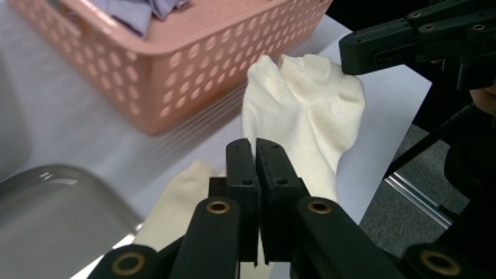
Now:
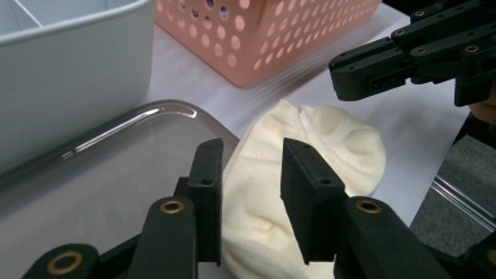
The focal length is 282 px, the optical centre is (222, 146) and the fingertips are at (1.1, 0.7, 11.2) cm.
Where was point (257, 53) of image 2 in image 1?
[160, 103]
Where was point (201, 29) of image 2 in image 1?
[99, 70]
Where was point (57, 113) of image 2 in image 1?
out of view
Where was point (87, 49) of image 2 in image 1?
out of view
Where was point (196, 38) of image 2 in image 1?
[96, 77]
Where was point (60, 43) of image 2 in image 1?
out of view
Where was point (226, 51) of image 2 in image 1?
[127, 98]
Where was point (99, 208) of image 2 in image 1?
out of view
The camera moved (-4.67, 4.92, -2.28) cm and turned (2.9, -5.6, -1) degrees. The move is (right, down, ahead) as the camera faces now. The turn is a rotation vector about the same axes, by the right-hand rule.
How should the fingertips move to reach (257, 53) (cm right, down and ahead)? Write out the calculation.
Same point in image 1: (160, 103)
Lens distortion: small
Without the rotation = (160, 103) rotated by (-2.9, 5.6, 1) degrees = (189, 117)
Shift in x = 189 - 257 = -68 px
Pixels from centre = 189 - 222 = -33 px
Depth = (focal length × move right - pixels from centre × move ahead) / shift = (282 × (-4.67) - (-33) × (-2.28)) / (-68) = (-1316.94 - 75.24) / (-68) = -1392.18 / (-68) = 20.5 cm
Right of the camera = (x - centre x) × depth / focal length = (257 - 222) × 20.5 / 282 = 2.5 cm
Down from the camera = (y - centre y) × depth / focal length = (53 - 146) × 20.5 / 282 = -6.8 cm
From the fingertips = (right, down, depth) - fingertips = (2.5, -6.8, 20.5) - (1.1, 0.7, 11.2) = (1.4, -7.5, 9.3) cm
Between the fingers? no
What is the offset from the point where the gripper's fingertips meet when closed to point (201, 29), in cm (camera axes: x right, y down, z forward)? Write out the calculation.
Same point in image 1: (99, 70)
Lens distortion: small
Without the rotation = (99, 70) rotated by (-2.9, 5.6, 1) degrees = (133, 86)
Shift in x = 133 - 201 = -68 px
Pixels from centre = 133 - 222 = -89 px
Depth = (focal length × move right - pixels from centre × move ahead) / shift = (282 × (-4.67) - (-89) × (-2.28)) / (-68) = (-1316.94 - 202.92) / (-68) = -1519.86 / (-68) = 22.4 cm
Right of the camera = (x - centre x) × depth / focal length = (201 - 222) × 22.4 / 282 = -1.7 cm
Down from the camera = (y - centre y) × depth / focal length = (29 - 146) × 22.4 / 282 = -9.3 cm
From the fingertips = (right, down, depth) - fingertips = (-1.7, -9.3, 22.4) - (1.1, 0.7, 11.2) = (-2.8, -10.0, 11.2) cm
Between the fingers? no
